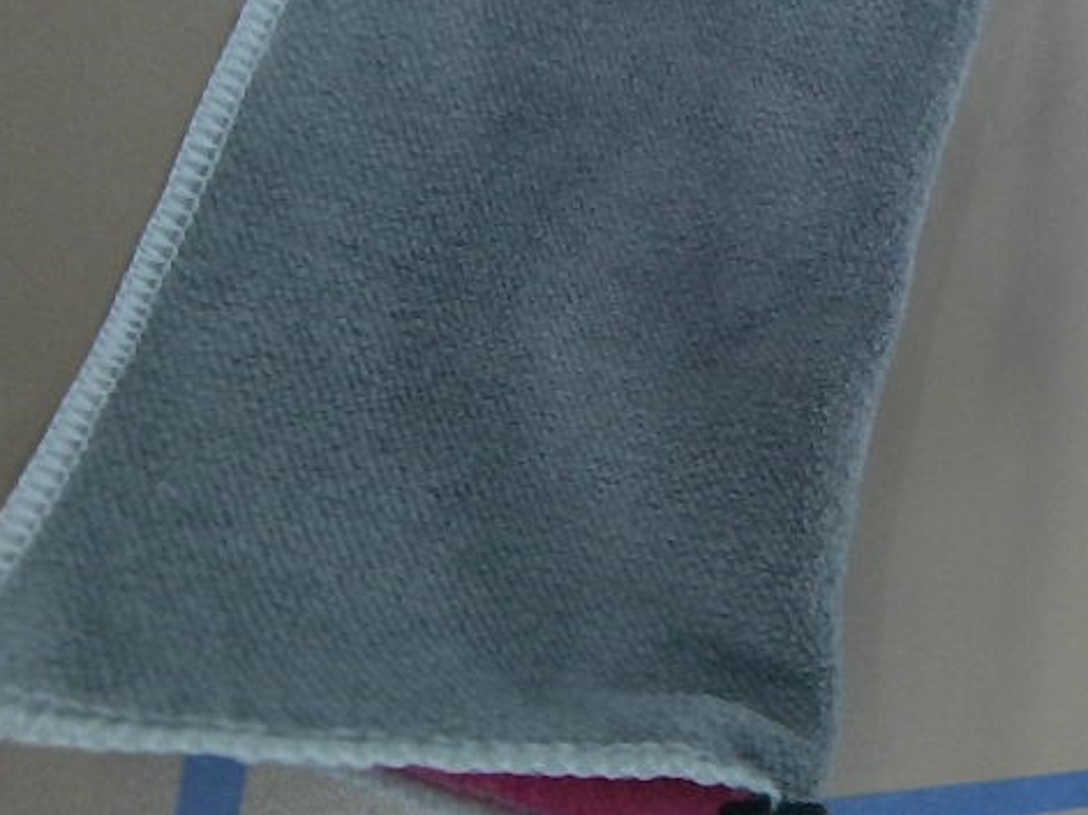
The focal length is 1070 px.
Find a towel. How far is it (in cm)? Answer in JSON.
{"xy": [453, 449], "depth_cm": 18.8}
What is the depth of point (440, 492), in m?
0.186
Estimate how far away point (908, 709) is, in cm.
25.3
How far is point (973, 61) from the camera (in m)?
0.257
